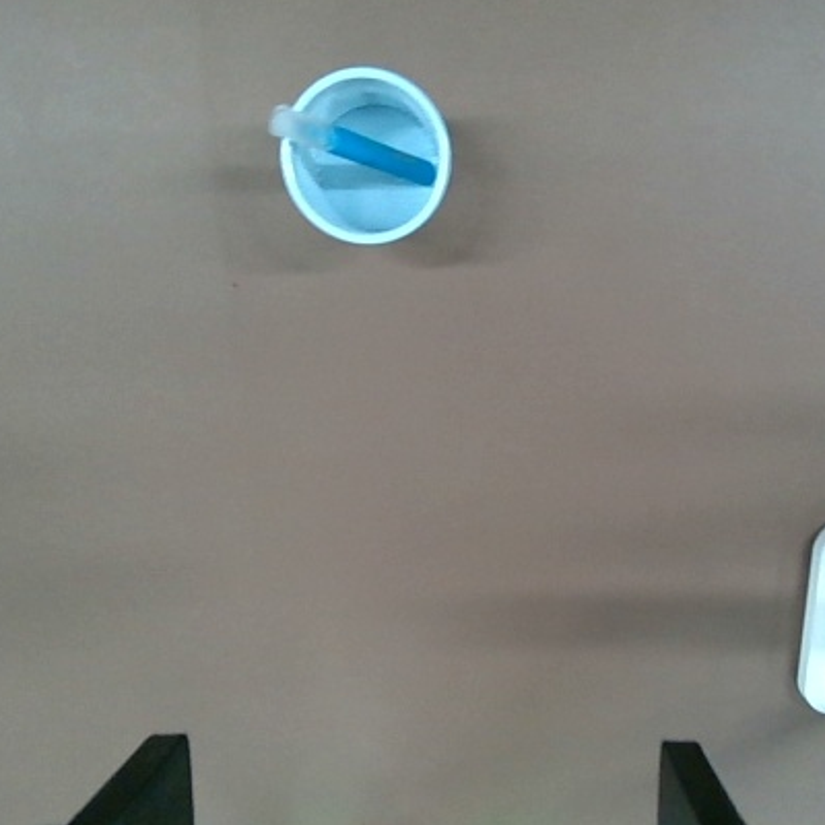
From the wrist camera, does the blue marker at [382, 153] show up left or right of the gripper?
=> Left.
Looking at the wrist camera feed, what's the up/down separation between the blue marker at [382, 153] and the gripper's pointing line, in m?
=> Up by 0.211 m.
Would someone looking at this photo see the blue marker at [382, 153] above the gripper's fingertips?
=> Yes.
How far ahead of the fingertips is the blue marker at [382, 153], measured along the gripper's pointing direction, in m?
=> 0.339 m.
